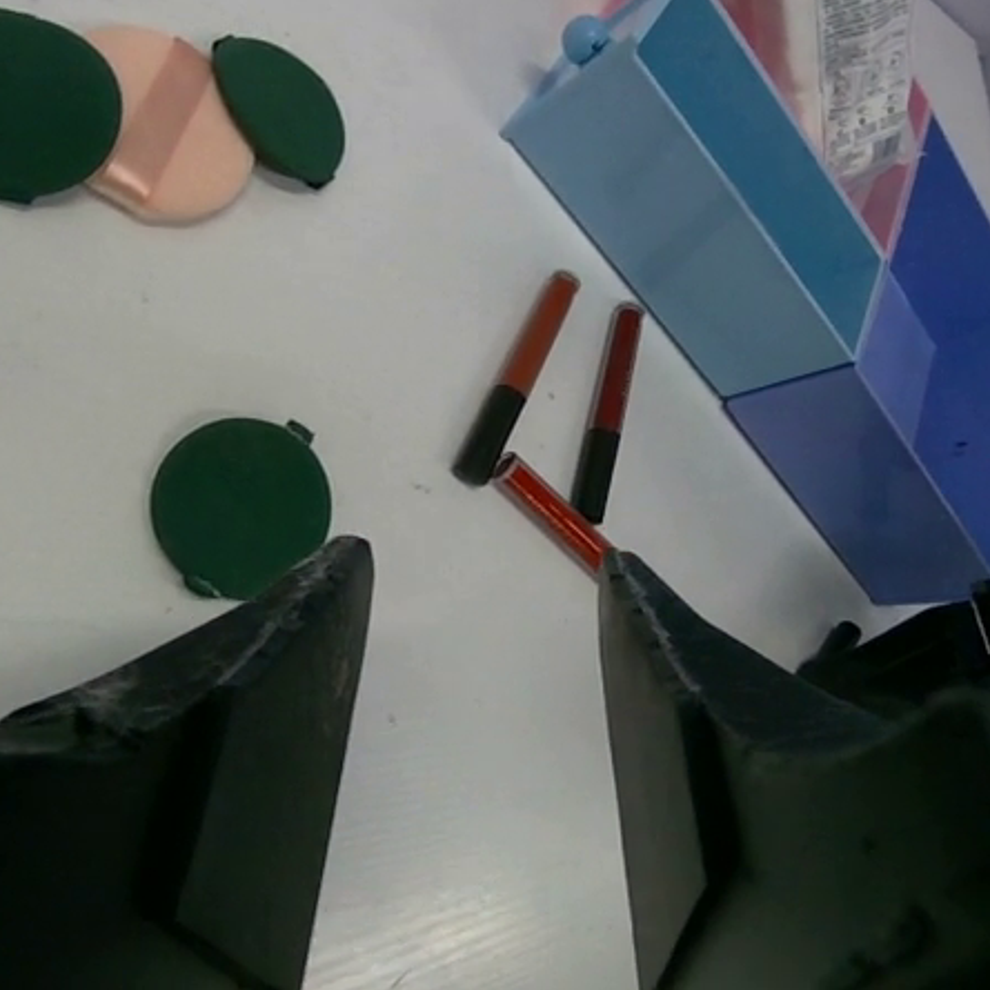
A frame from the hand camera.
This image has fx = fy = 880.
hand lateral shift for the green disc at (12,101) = 12.7 cm left
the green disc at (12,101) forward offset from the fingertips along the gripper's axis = 13.6 cm
